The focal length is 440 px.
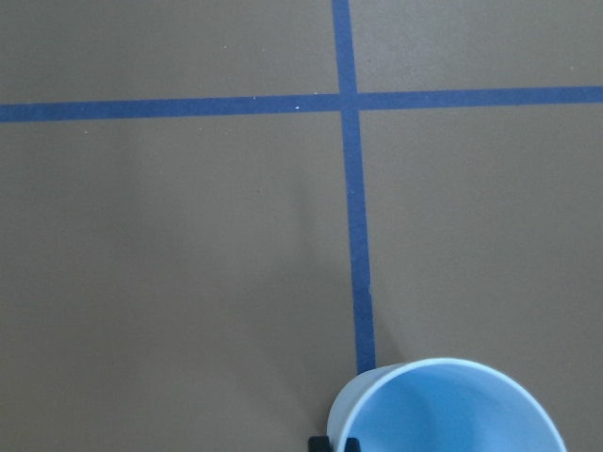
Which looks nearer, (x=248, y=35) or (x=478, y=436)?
(x=478, y=436)

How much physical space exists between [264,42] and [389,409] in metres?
0.207

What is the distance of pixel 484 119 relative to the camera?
0.243 metres

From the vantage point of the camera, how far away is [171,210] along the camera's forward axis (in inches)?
9.03

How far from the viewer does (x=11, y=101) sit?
232 millimetres

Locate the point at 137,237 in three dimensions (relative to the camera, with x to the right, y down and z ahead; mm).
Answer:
(-85, 5, 227)

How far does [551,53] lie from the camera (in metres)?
0.249

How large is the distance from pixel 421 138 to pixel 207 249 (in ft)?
0.427

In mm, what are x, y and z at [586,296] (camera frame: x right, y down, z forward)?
(153, 37, 234)

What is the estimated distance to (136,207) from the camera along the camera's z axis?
0.229 metres

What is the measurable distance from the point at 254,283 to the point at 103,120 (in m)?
0.119

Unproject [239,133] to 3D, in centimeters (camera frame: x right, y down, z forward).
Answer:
(-3.3, -5.1, 23.5)

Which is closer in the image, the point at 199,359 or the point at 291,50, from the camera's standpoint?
the point at 199,359

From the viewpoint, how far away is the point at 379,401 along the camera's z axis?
0.225 metres

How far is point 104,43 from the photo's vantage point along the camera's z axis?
0.238 meters

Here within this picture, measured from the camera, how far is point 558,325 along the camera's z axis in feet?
0.761

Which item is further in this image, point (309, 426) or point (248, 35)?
point (248, 35)

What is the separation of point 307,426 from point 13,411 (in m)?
0.146

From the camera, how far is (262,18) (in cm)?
24.4

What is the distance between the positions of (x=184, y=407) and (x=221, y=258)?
76 mm

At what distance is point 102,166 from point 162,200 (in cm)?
3.7
